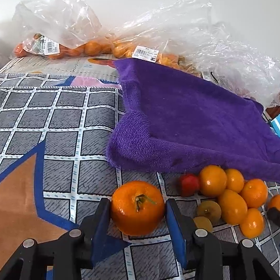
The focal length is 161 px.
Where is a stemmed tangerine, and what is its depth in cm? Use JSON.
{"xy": [132, 220], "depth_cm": 9.9}
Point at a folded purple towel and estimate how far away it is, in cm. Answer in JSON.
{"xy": [192, 118], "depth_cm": 23.5}
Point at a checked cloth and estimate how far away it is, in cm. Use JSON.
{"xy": [35, 126], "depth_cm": 15.3}
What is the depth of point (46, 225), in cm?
10.3
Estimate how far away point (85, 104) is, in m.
0.19
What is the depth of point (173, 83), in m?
0.27
